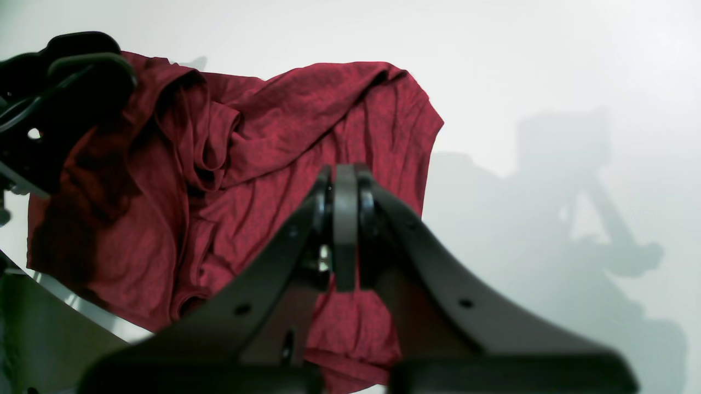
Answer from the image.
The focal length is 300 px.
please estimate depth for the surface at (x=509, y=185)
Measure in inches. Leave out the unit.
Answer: 7.5
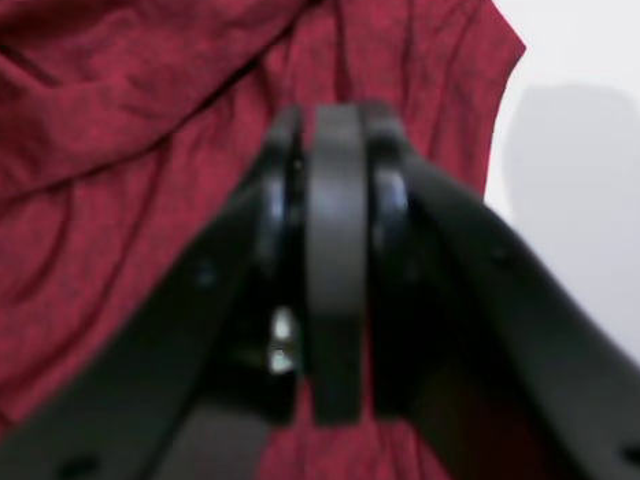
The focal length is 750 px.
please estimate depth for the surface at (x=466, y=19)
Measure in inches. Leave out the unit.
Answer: 8.3
